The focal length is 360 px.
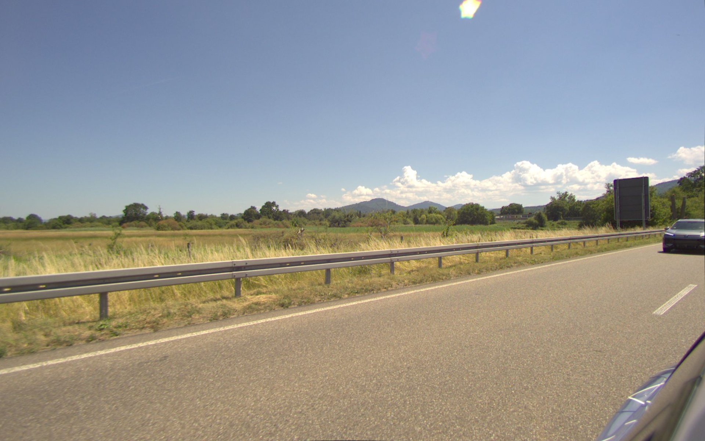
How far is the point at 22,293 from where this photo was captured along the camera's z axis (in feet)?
14.9

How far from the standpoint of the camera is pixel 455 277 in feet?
29.6

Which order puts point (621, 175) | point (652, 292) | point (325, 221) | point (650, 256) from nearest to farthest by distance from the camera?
point (652, 292) → point (650, 256) → point (325, 221) → point (621, 175)

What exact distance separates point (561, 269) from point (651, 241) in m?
17.3

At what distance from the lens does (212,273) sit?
6105 mm

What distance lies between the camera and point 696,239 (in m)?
16.0

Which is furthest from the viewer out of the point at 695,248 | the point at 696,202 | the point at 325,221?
the point at 696,202

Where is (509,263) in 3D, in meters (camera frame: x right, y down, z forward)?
(5.06, 1.43, 11.42)

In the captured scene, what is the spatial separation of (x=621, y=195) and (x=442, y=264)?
29.9 metres

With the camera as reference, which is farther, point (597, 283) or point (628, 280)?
point (628, 280)

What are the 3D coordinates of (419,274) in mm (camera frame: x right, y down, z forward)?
(1750, 1380, 8957)

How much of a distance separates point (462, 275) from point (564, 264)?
4.58 m

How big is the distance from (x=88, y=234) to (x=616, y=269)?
82853mm

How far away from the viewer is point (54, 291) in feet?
15.5

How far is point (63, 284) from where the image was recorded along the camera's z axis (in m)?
4.84

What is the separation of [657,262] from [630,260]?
81cm

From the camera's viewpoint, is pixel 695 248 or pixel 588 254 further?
pixel 695 248

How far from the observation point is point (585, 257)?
13.7m

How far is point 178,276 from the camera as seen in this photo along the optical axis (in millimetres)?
5731

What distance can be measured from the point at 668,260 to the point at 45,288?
1710 centimetres

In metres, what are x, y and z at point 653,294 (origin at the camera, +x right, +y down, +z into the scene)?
(5.95, 1.46, 7.09)

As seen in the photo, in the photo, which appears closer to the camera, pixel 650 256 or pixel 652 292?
pixel 652 292

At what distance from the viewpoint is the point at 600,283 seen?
821 centimetres
